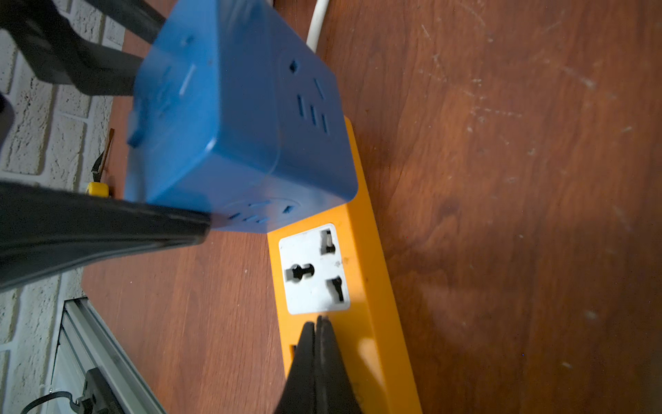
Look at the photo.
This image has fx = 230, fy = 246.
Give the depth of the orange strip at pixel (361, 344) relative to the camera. ~3.4 in.
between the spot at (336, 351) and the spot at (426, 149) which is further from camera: The spot at (426, 149).
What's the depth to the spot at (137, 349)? ~10.0 in.
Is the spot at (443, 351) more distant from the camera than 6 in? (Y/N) N.
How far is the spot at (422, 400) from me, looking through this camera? ~3.9 in.
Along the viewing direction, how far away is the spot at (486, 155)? ~3.8 in.
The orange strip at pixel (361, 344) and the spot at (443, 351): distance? ~1.6 in.
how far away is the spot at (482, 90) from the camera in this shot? ~3.9 in.
